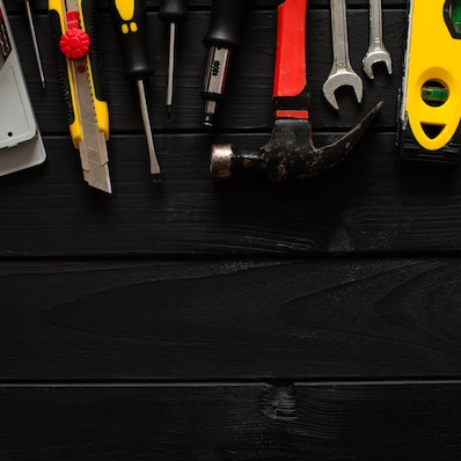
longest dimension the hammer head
about 11.7 cm

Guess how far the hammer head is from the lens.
about 73.2 cm

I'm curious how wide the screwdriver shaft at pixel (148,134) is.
about 0.4 cm

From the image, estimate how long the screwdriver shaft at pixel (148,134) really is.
about 7.4 cm

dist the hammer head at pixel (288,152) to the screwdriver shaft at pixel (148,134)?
about 10.1 cm

